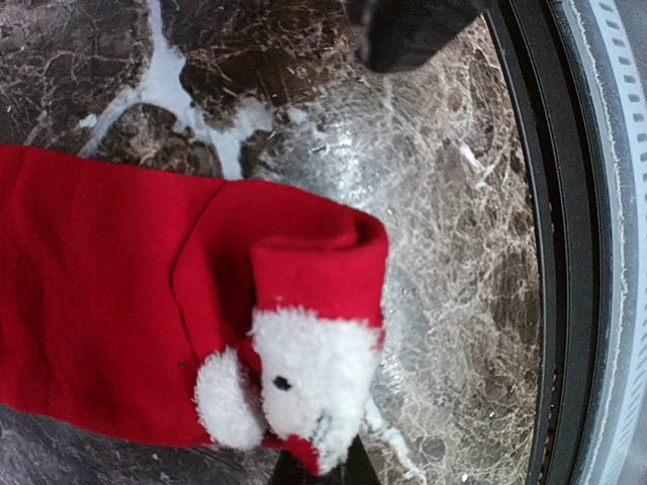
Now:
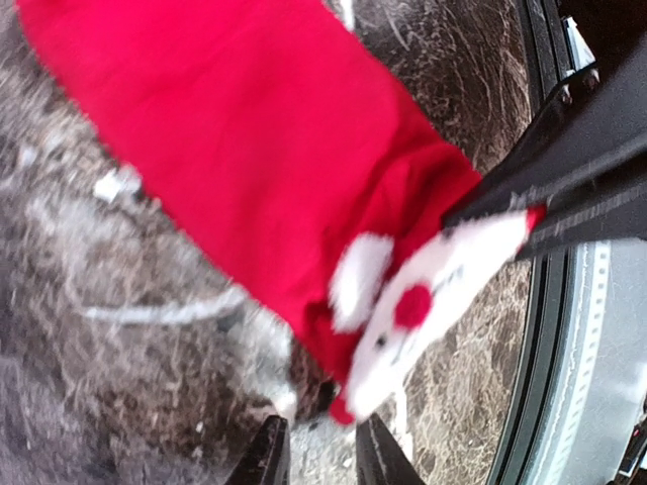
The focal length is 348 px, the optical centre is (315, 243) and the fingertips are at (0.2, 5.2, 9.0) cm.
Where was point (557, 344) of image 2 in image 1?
[599, 267]
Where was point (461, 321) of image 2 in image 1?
[426, 294]
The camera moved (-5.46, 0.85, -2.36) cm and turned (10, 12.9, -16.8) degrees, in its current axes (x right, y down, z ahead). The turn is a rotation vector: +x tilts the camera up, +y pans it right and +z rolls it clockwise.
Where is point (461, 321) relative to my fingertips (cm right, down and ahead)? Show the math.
In image 1: (426, 294)
Lens distortion: large, but it has little effect on this depth
With the camera's turn undone = (426, 294) rotated by (-10, -12.9, 16.8) degrees = (320, 374)
Parallax in x = 320 - 461 = -141 px
Pixels from centre = 320 - 315 = 5 px
Depth = (focal length × move right - pixels from centre × move ahead) / parallax = (348 × (-5.46) - 5 × (-2.36)) / (-141) = (-1900.08 - (-11.8)) / (-141) = -1888.28 / (-141) = 13.4 cm
Right of the camera ≈ 6.1 cm
Down from the camera ≈ 3.2 cm
From the fingertips = (right, down, depth) - fingertips = (6.1, 3.2, 13.4) - (0.2, 5.2, 9.0) = (5.9, -2.0, 4.4) cm
Between the fingers? no
